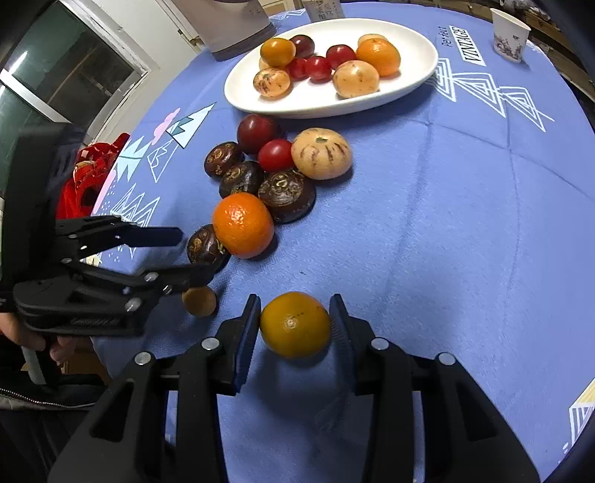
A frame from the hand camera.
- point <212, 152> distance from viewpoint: 8.1 inches.
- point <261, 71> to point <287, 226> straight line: 7.2 inches.
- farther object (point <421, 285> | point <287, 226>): Point <287, 226>.
